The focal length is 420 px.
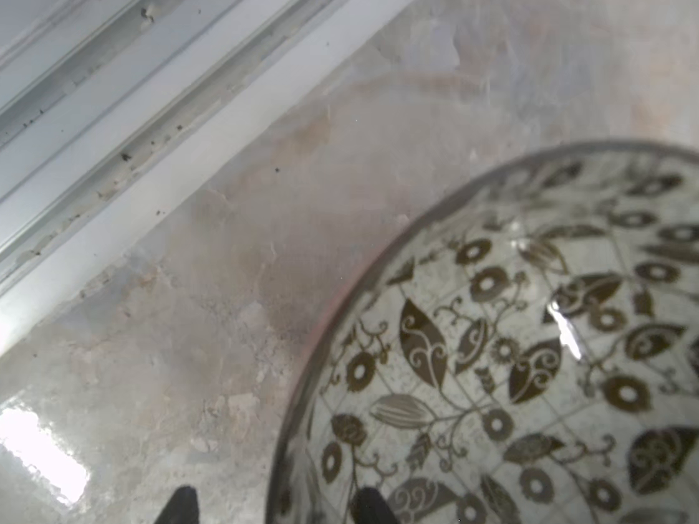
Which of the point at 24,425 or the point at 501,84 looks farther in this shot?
the point at 501,84

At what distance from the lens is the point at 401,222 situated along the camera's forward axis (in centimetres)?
12.9

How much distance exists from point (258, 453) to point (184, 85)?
10.4 cm

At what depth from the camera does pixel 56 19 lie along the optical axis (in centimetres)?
11.7

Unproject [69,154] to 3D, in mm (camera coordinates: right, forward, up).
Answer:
(-82, 112, 29)

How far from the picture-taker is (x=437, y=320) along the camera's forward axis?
0.123m

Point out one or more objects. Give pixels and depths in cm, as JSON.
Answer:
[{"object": "dark floral bowl", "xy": [598, 371], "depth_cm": 12.5}]

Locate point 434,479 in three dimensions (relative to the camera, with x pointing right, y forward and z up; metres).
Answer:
(0.023, 0.125, -0.059)

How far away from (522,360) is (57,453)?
0.436 feet

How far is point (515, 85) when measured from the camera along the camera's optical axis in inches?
5.39

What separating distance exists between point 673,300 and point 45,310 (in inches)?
6.06

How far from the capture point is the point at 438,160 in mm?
131

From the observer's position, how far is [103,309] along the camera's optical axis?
0.340 feet

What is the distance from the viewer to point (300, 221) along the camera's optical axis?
11.9 cm

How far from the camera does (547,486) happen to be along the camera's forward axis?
0.125 meters

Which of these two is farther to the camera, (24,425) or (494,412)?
(494,412)
